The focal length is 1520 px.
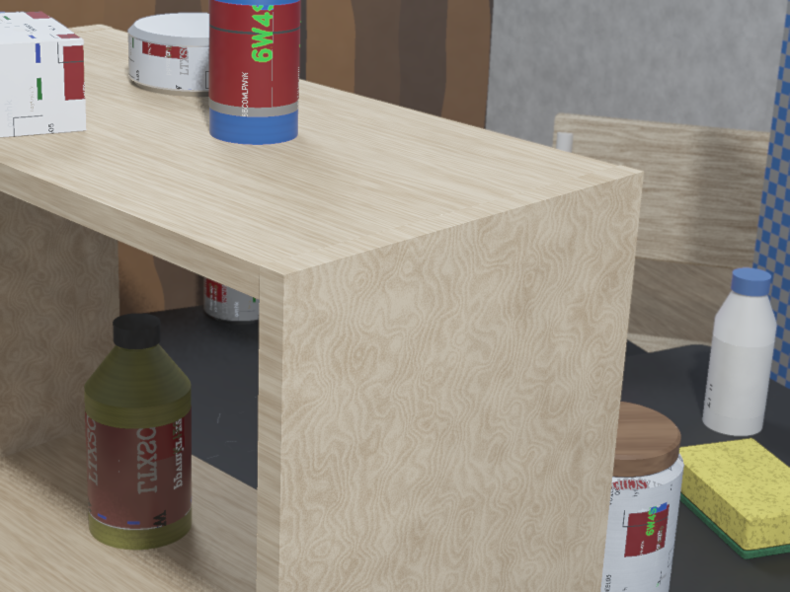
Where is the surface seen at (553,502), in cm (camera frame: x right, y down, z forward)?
(8.4, 10.9, 80.4)

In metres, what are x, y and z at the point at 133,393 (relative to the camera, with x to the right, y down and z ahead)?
(-0.165, 0.061, 0.959)

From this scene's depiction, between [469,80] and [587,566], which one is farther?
[469,80]

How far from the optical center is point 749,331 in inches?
47.00

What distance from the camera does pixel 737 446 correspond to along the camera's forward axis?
1.132 metres

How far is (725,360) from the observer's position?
1209 millimetres

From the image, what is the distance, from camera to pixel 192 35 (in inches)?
34.86

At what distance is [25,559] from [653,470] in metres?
0.403

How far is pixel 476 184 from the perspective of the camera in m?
0.746

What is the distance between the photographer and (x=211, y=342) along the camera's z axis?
1.363m

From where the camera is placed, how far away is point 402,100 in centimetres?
156.7

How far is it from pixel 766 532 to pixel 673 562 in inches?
2.66

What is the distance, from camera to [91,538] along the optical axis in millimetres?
1004

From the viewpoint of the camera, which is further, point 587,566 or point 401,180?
point 587,566

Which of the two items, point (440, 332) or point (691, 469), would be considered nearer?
point (440, 332)

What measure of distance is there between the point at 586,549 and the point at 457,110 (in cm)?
83.2

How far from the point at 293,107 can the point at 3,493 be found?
0.409m
